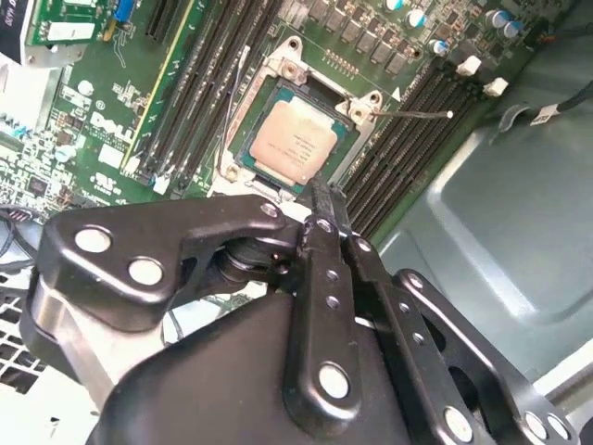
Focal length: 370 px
Query: Is point <29, 194> more remote from the camera than point <267, 17>? (yes/no)
Result: yes
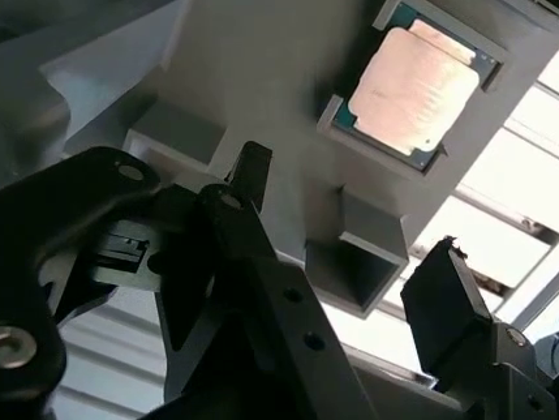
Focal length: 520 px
Query: Is point <312, 137> more remote from the camera than point <534, 401>? (yes/no)
Result: yes
